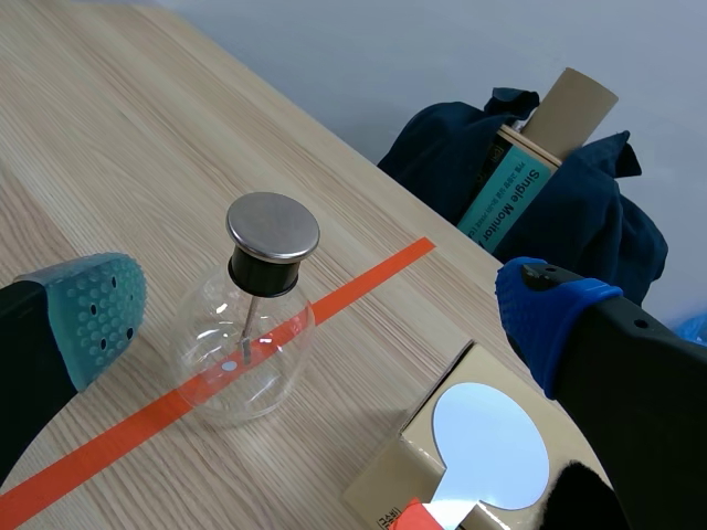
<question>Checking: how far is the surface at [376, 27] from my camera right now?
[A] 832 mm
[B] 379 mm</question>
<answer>[A]</answer>
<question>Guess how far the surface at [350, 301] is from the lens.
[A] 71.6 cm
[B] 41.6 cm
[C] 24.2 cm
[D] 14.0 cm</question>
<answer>[B]</answer>
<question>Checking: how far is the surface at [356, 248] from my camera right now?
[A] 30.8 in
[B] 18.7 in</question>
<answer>[B]</answer>
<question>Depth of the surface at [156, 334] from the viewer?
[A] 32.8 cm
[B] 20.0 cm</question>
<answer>[A]</answer>
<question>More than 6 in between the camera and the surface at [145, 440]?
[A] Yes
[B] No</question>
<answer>[A]</answer>
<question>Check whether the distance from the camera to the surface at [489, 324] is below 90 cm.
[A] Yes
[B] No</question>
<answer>[A]</answer>
